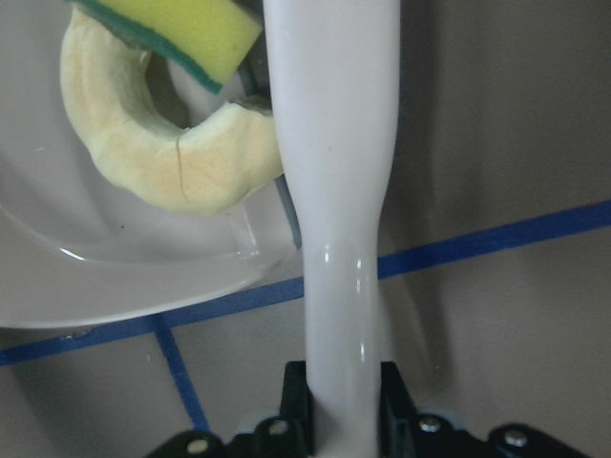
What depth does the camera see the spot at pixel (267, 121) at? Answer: ~15.3 cm
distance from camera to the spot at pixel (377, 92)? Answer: ~12.7 cm
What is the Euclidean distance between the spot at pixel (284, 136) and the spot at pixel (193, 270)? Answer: ~9.8 cm
